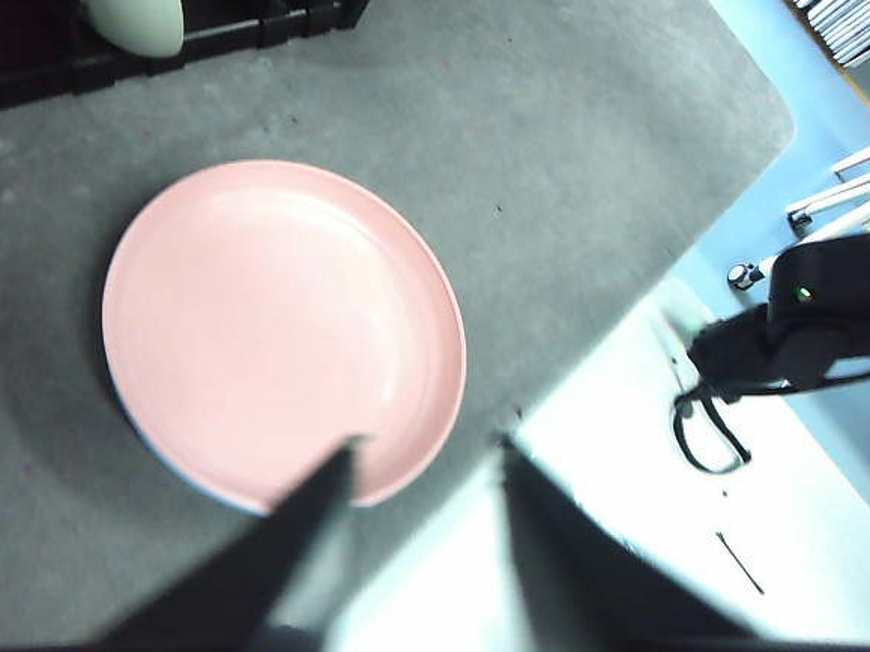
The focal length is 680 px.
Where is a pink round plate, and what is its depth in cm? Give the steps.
Pixel: (284, 328)
Endpoints: (105, 347), (461, 322)
Size in pixels = √((461 - 105)² + (347 - 322)²) = 357 px
Physical size ≈ 20.0 cm
Distance = focal length × physical size / size in pixels = 680 × 20.0 / 357 = 38.1 cm
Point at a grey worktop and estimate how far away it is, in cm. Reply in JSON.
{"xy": [568, 156], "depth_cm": 59.6}
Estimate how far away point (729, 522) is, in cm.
50.6
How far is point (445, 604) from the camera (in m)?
0.379
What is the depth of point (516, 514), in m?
0.095
